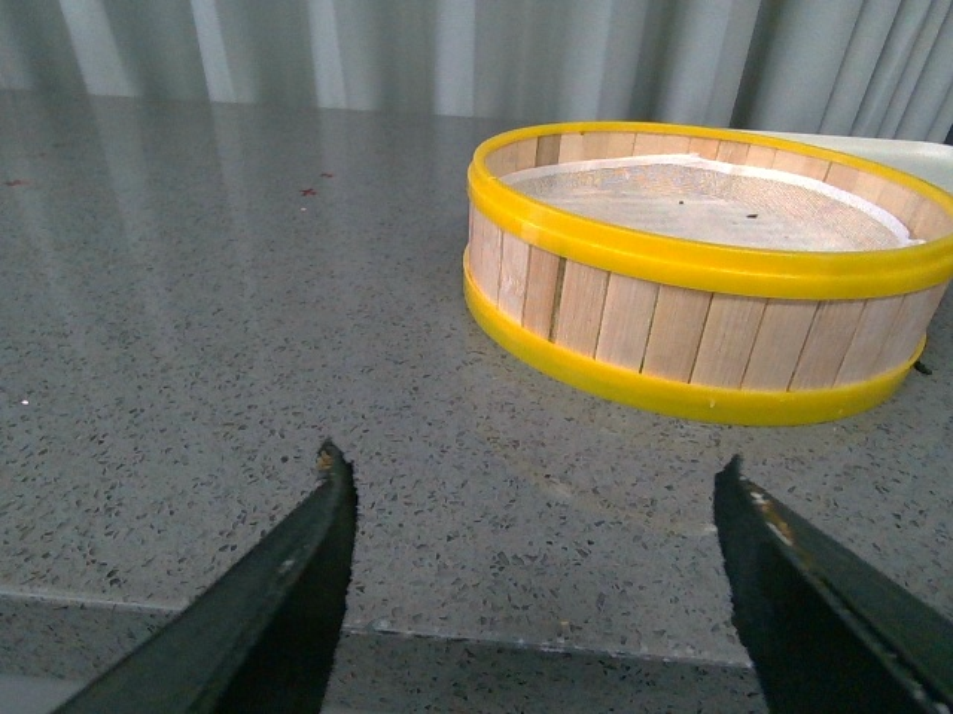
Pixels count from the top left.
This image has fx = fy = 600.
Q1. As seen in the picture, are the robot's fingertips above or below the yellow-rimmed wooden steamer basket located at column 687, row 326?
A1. below

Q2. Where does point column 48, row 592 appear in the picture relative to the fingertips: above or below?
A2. below

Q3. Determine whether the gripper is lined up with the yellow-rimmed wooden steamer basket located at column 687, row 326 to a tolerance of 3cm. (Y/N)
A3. N

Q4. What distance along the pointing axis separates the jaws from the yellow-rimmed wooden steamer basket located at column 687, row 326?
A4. about 10.7cm

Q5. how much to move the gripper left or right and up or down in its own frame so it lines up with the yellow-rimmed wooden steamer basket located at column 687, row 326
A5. right by 6.4cm, down by 2.1cm

